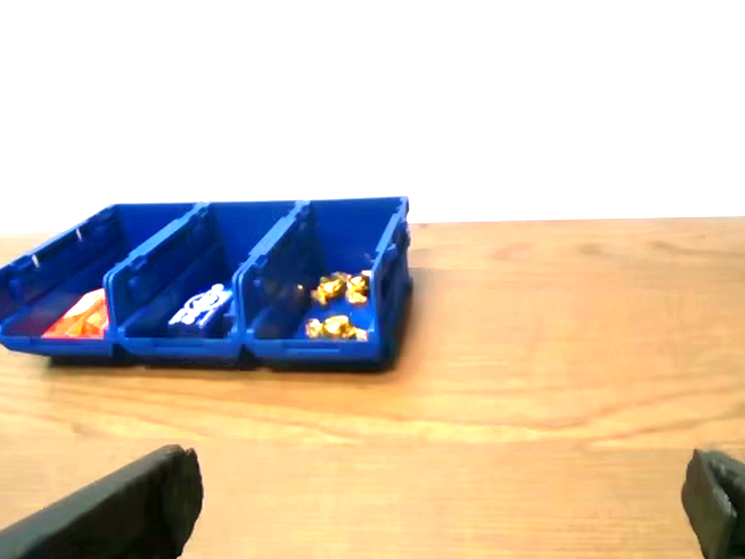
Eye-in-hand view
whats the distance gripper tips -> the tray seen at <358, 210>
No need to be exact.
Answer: 15 in
